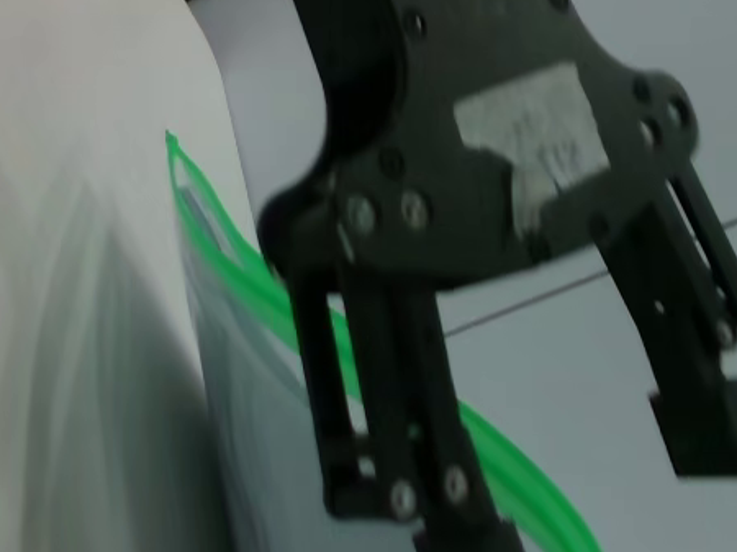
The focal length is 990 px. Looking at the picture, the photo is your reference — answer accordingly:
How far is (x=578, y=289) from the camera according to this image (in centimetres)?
58.8

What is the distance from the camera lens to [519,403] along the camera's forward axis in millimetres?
571

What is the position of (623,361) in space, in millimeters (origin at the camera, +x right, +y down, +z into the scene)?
(144, 48, 562)

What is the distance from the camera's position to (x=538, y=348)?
58.1 centimetres

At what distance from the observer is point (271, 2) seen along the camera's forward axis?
84.2cm

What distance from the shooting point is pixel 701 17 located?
2.099ft

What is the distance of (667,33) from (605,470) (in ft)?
0.952

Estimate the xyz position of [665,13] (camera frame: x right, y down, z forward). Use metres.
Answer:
(0.196, -0.173, 0.649)

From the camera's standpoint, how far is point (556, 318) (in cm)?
58.5

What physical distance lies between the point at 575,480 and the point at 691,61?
27.8 cm

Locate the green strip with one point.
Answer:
(531,490)

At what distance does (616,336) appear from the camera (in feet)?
1.867

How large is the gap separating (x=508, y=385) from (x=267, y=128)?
1.039ft

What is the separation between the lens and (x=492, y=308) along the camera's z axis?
23.76 inches
